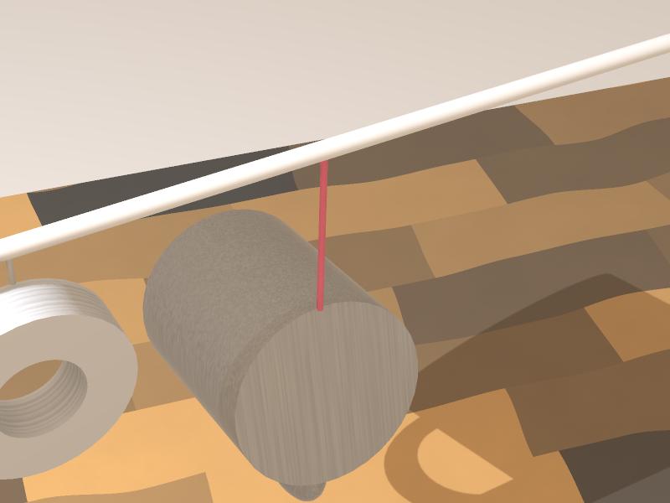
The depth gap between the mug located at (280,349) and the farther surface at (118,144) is 1707 millimeters.
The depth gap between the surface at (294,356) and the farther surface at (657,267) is 278 millimeters.
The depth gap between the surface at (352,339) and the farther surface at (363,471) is 149 millimeters.
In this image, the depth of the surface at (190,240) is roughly 594 millimeters.
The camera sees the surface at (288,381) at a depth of 538 millimeters.
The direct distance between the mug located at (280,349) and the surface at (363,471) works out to 181 millimeters.
